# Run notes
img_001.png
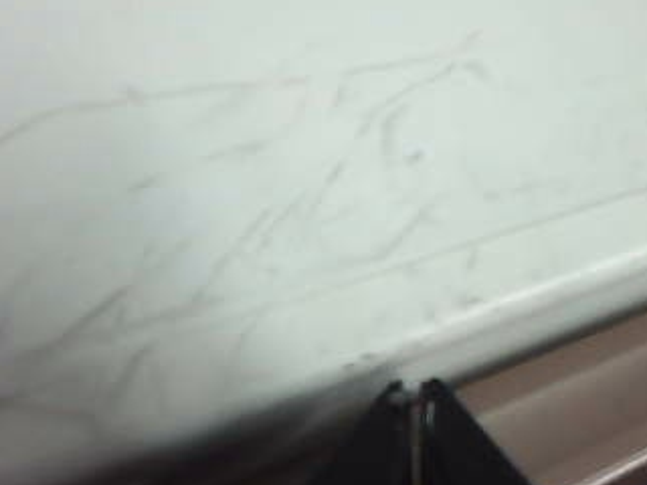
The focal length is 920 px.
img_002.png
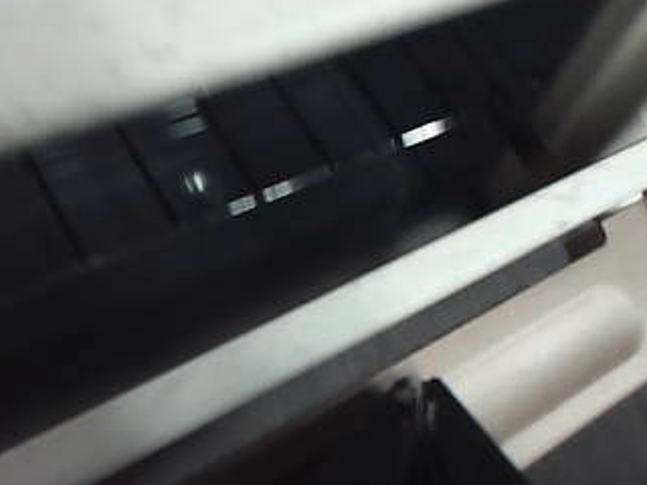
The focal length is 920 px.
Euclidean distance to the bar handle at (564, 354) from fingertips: 7.0 centimeters
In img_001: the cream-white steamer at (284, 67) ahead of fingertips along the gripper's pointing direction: 5.4 centimeters
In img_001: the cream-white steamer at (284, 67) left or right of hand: left
